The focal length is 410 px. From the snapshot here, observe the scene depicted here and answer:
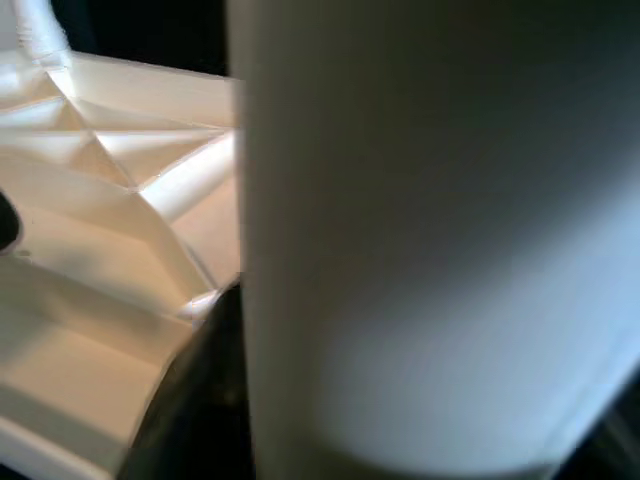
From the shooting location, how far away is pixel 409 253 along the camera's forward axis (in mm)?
50

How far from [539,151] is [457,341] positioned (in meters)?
0.026

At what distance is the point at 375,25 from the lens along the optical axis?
0.133 feet

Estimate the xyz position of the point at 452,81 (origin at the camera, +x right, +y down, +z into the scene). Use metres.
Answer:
(0.014, -0.016, 0.042)

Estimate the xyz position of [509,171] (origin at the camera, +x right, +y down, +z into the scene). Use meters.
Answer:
(0.021, -0.007, 0.045)

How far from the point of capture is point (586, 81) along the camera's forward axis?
0.042m

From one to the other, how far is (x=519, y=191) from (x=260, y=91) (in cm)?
3.3

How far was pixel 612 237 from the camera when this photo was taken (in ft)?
0.163

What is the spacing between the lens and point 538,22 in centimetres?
3.9

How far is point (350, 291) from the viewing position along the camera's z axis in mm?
54

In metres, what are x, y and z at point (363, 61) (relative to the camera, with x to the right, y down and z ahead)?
(0.004, -0.018, 0.042)

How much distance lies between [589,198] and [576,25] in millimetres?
19

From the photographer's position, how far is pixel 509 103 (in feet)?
0.141

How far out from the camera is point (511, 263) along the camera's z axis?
0.049 m

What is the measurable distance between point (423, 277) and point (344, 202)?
0.045ft

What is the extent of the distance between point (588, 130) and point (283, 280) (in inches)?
1.64

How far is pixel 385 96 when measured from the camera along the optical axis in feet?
0.142
